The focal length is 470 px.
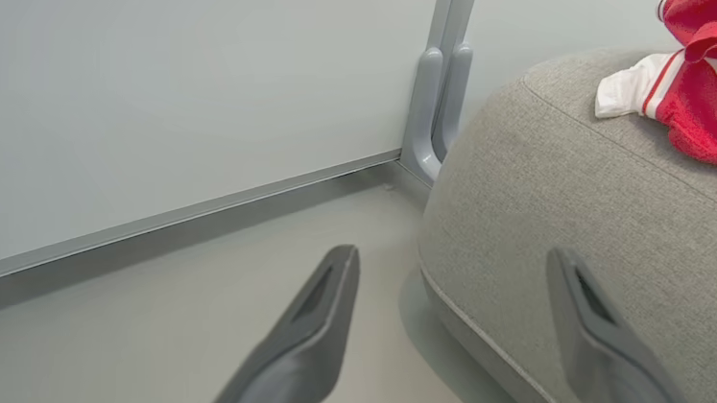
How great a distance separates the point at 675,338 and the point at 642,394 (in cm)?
27.6

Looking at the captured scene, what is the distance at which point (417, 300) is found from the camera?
60.3 cm

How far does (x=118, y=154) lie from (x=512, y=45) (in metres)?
0.600

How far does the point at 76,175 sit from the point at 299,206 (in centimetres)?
30.0

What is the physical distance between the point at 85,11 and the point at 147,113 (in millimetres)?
103

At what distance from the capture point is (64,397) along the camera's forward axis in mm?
459

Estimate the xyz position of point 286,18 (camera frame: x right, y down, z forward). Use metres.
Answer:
(-0.071, -0.189, 0.517)

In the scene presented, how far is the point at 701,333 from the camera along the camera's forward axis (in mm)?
260

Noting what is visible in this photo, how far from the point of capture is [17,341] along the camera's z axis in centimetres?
49.9

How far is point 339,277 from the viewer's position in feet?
0.305

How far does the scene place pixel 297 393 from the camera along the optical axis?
7.4 cm

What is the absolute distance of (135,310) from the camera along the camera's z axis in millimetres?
544

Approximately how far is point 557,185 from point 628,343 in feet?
0.938

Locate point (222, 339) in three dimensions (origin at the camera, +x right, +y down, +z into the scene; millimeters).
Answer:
(-145, 150, 527)

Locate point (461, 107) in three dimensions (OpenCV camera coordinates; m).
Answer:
(0.176, -0.160, 0.788)

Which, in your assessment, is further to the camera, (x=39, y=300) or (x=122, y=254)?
(x=122, y=254)

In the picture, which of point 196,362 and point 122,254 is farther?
point 122,254

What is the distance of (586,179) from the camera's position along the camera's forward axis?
31.9cm

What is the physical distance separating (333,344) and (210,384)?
1.486ft

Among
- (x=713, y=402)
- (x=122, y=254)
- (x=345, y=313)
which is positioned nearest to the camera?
(x=345, y=313)

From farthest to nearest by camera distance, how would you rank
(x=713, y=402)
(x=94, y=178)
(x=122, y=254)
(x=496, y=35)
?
1. (x=496, y=35)
2. (x=122, y=254)
3. (x=94, y=178)
4. (x=713, y=402)

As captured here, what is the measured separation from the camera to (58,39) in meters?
0.412

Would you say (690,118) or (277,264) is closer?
(690,118)
